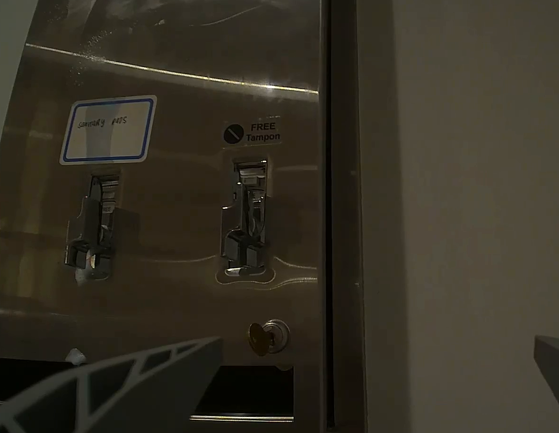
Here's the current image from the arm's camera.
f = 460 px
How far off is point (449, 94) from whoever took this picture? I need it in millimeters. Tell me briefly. Maybe 379 mm.
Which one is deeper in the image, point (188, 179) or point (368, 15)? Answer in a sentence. Point (368, 15) is more distant.
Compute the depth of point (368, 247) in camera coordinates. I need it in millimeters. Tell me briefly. Looks like 364 mm.
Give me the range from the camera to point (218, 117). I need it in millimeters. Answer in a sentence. Its depth is about 371 mm.
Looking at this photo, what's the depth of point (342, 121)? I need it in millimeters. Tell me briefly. Roughly 390 mm.
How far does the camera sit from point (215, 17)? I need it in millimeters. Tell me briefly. Depth: 399 mm.
